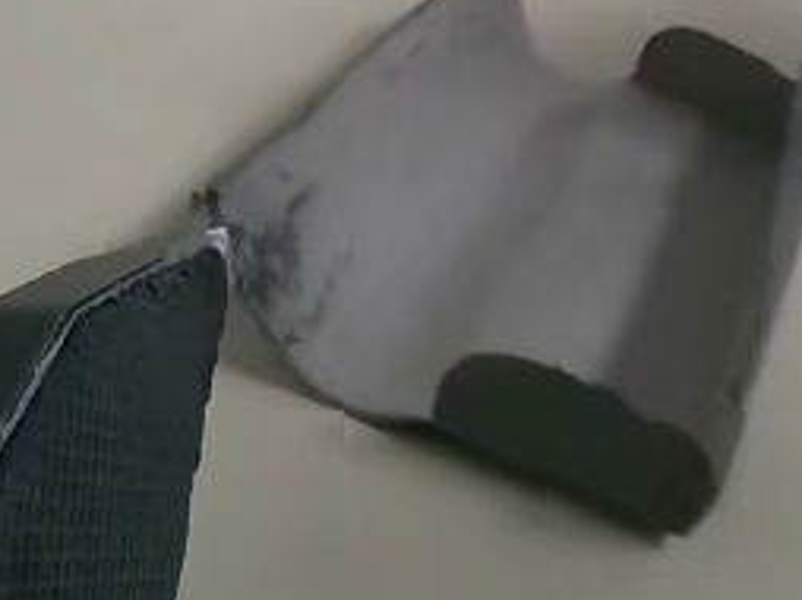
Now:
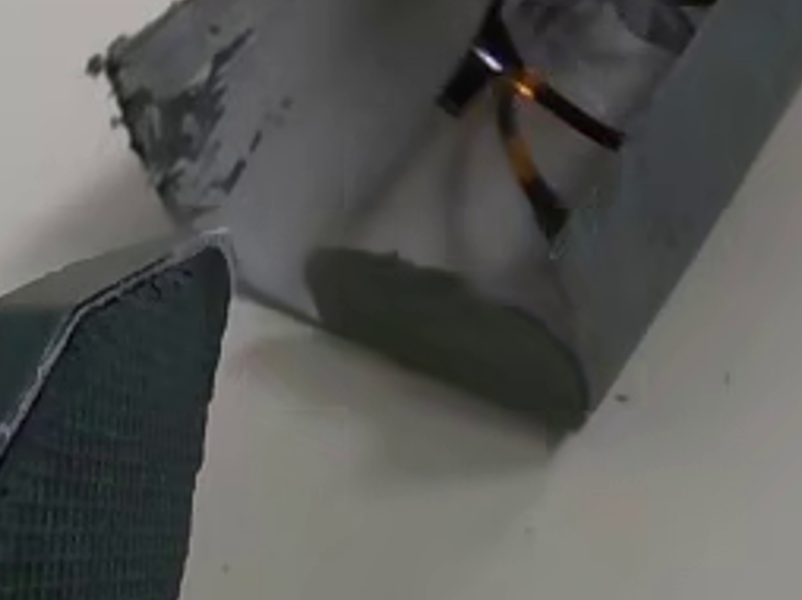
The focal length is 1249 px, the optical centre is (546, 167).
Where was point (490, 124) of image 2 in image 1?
moved
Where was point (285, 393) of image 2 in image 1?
out of view
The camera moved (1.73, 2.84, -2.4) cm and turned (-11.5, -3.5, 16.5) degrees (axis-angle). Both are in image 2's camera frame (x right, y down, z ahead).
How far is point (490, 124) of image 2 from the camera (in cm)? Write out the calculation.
In image 1: it moved, so can't triangulate
Estimated depth: about 26.1 cm
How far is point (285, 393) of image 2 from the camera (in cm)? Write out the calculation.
In image 1: out of view, so can't triangulate
Estimated depth: about 21.7 cm
